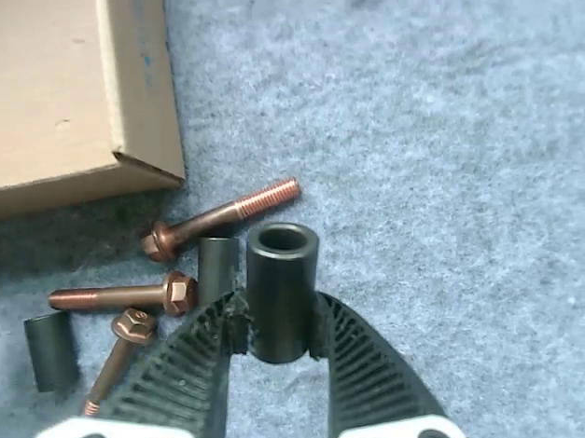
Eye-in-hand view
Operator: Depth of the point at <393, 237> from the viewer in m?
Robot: 0.183 m
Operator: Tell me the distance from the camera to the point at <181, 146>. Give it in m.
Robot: 0.194 m
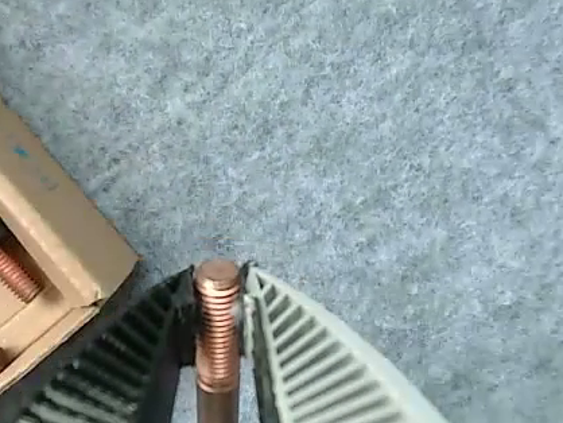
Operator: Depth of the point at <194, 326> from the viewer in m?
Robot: 0.123 m
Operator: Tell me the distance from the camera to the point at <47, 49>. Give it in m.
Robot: 0.187 m
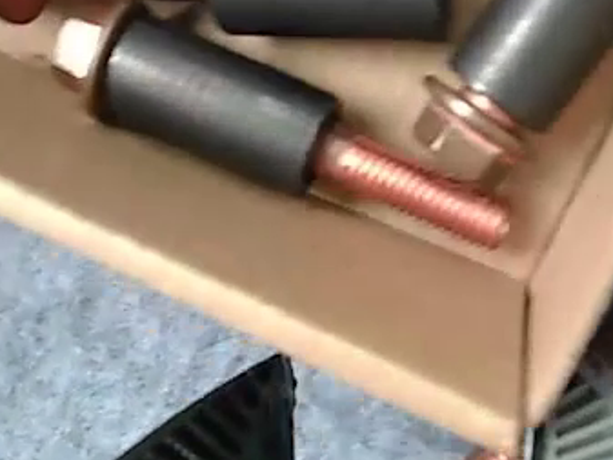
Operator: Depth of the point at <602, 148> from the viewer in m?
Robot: 0.126 m
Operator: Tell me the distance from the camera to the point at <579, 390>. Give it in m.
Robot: 0.108 m
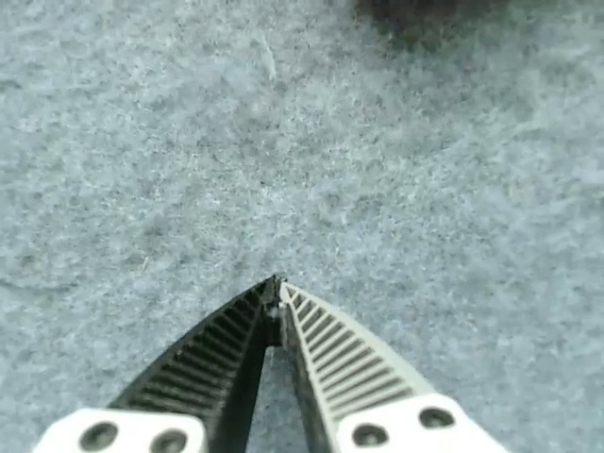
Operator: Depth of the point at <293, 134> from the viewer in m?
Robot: 0.127 m
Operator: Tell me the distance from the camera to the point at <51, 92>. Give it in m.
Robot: 0.136 m
